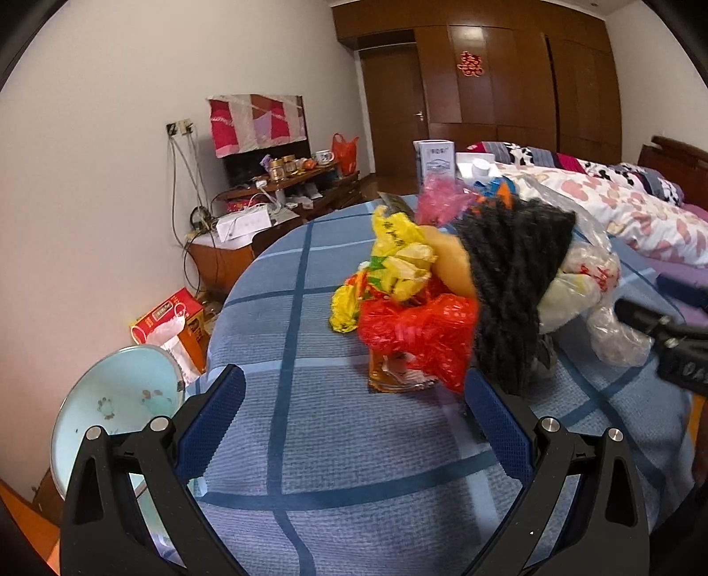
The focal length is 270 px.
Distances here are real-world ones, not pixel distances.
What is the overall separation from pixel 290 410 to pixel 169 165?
4.868ft

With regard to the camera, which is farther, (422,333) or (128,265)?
(128,265)

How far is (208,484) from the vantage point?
122 millimetres

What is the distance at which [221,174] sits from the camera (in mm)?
1409

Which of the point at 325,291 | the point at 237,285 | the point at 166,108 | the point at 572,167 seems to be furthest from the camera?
the point at 572,167

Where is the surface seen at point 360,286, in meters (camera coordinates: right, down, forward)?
(0.004, -0.004, 0.210)

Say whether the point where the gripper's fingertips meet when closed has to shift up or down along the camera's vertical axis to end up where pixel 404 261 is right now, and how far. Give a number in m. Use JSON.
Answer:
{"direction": "up", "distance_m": 0.054}

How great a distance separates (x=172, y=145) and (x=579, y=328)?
1.65 meters

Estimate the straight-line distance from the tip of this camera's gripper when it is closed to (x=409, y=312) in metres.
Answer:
0.05

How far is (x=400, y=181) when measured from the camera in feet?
11.84

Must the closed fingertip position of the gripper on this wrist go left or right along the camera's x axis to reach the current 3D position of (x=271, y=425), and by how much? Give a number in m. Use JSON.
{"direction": "left", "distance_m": 0.051}

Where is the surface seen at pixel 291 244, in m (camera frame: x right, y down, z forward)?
(-0.093, -0.068, 0.388)

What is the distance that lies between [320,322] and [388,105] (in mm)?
4057

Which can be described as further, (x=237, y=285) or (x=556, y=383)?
(x=237, y=285)

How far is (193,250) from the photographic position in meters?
1.25

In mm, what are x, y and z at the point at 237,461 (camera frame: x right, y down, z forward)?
(-70, 102, 130)

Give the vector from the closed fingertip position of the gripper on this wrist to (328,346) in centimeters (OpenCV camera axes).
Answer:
(-2.0, 0.8, 8.0)

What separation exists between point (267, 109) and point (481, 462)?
190.9cm

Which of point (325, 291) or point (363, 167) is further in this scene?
point (363, 167)

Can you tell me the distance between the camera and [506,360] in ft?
0.36

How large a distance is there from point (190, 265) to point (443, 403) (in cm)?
150.2

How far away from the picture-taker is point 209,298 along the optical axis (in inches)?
55.44

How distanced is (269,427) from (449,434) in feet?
0.35

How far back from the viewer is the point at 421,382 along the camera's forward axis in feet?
0.55

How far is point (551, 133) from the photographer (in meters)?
2.17

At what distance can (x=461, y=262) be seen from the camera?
174 mm

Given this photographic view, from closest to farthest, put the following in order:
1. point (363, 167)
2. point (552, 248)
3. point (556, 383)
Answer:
point (552, 248) < point (556, 383) < point (363, 167)
